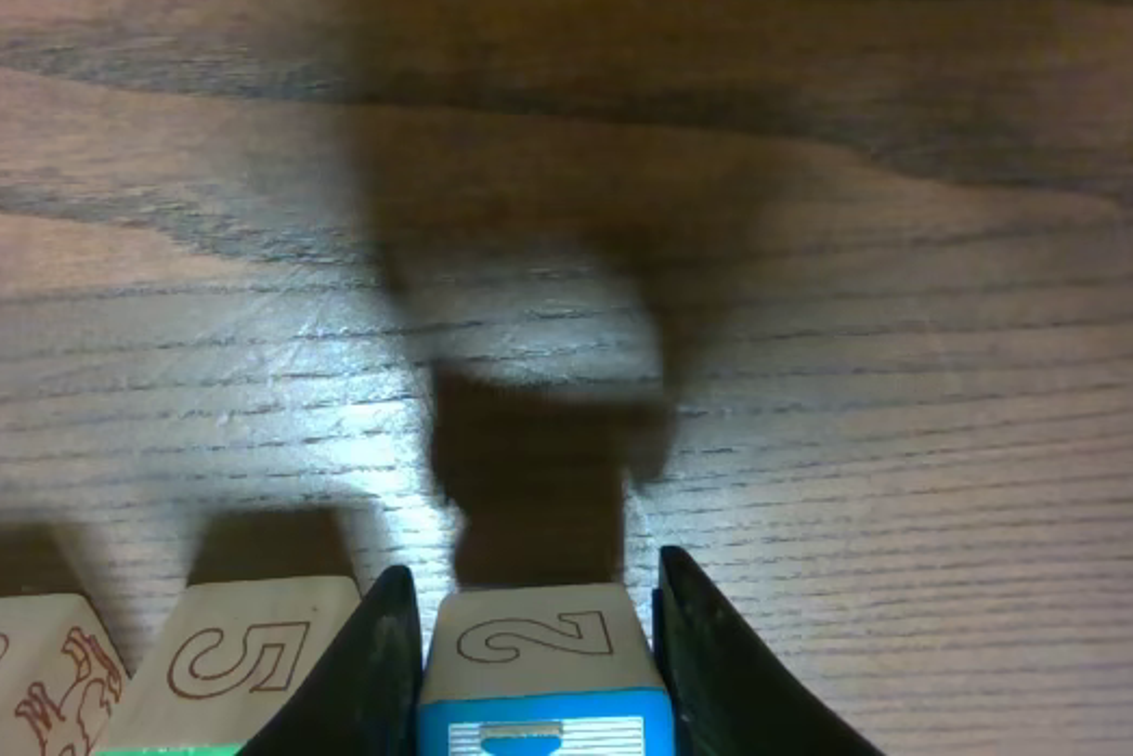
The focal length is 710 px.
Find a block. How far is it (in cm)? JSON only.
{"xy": [540, 683], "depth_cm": 8.6}
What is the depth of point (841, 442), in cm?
10.2
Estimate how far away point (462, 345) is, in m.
0.097
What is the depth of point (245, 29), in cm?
7.9
